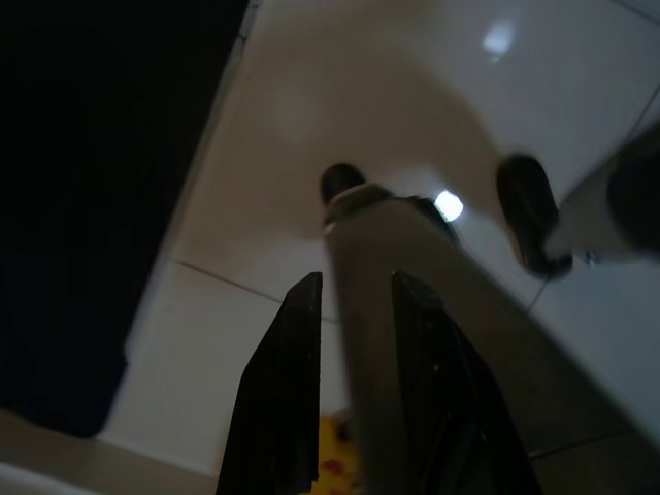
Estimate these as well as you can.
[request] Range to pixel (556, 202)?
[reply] Somewhere near 23.1in.
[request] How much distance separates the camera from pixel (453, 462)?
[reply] It's roughly 2.8in from the lens.
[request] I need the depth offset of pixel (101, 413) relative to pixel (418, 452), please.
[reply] It's 20.9in farther away.
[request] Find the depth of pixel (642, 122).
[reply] Its depth is about 23.1in.
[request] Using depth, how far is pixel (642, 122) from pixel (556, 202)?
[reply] Somewhere around 6.6in.
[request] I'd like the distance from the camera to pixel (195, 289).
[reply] Roughly 24.0in from the viewpoint.
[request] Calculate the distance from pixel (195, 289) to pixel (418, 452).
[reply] roughly 22.5in
